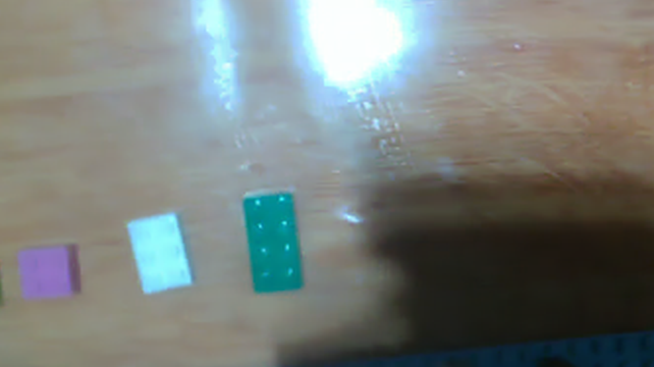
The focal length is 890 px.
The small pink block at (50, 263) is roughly 0.7 in across.
